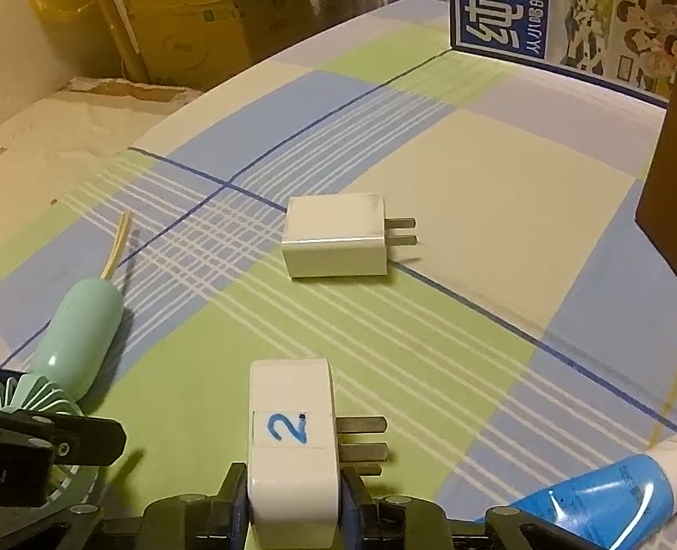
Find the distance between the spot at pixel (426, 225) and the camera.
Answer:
273 mm
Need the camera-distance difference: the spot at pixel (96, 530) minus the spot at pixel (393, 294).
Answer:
-170 mm
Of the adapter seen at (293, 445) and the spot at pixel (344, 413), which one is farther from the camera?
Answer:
the spot at pixel (344, 413)
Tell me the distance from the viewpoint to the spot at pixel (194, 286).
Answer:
256 mm
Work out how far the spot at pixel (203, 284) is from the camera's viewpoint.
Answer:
257 mm
